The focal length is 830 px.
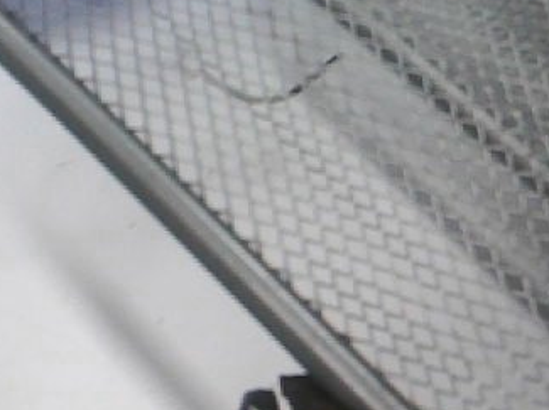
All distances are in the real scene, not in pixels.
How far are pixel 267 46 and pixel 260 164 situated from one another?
1.60 inches

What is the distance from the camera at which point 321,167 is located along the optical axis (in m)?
0.23

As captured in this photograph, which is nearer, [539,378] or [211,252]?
[211,252]

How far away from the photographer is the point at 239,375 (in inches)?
7.92

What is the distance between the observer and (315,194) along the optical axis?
0.23 m

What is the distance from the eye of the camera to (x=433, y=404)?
0.20 m

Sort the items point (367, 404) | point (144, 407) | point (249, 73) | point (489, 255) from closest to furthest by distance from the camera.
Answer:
point (367, 404), point (144, 407), point (489, 255), point (249, 73)

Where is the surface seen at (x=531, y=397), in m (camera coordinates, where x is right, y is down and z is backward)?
(0.063, 0.047, -0.202)

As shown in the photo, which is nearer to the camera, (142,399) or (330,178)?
(142,399)

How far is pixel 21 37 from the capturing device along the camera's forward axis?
132mm

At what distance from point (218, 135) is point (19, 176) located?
0.179 feet

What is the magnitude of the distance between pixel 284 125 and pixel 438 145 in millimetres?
44

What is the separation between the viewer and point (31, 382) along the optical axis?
0.649ft

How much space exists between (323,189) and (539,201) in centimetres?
5.9

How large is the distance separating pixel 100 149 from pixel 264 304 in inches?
1.41

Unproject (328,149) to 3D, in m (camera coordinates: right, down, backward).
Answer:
(0.015, -0.016, -0.233)

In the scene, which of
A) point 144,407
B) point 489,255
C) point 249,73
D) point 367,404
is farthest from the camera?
point 249,73

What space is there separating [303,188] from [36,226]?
0.07m

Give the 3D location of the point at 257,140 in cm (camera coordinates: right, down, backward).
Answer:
(-0.5, -1.8, -23.3)

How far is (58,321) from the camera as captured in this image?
0.20 m

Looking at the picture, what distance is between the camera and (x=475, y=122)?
0.780 ft

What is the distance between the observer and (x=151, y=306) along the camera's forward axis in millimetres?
208
